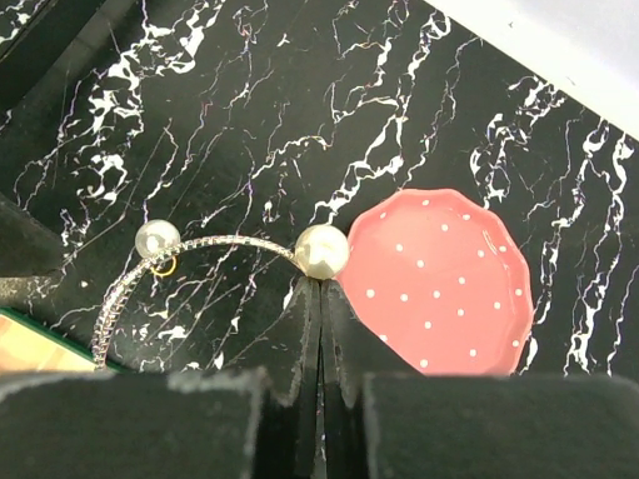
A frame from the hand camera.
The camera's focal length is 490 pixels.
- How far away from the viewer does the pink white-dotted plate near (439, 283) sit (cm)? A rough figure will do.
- It's about 45 cm away.
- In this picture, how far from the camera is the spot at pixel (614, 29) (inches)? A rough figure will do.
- Approximately 19 in.
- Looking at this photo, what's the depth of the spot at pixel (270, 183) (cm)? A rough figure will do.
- I'd say 44 cm.
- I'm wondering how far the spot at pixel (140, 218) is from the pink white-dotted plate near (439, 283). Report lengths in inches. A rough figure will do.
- That's roughly 11 in.
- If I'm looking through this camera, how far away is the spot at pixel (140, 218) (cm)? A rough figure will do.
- Close to 41 cm.
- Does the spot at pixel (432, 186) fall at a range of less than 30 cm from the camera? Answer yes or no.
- no
